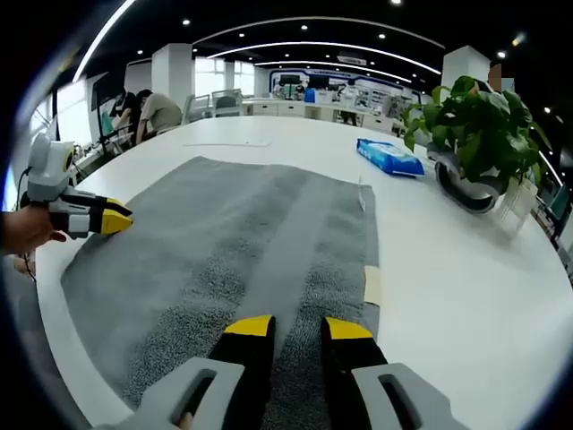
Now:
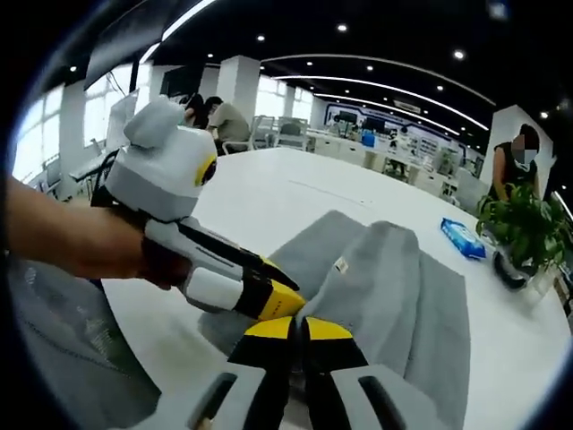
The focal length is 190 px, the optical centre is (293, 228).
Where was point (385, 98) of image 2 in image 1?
[327, 56]
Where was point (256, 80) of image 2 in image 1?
[190, 63]
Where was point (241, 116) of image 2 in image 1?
[171, 103]
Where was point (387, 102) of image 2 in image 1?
[330, 59]
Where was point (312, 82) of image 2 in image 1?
[250, 53]
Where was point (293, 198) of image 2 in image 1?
[169, 159]
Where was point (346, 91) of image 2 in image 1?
[286, 55]
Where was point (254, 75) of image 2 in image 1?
[187, 59]
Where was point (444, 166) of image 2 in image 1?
[394, 109]
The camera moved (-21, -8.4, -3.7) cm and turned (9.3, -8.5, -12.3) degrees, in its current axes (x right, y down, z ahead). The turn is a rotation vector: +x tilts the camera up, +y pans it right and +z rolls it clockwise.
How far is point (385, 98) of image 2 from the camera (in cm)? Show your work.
Match in image 1: (327, 56)
Lens distortion: too large to triangulate
Depth: about 457.3 cm
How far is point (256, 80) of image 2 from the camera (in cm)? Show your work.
Match in image 1: (190, 63)
Lens distortion: too large to triangulate
Depth: about 331.8 cm
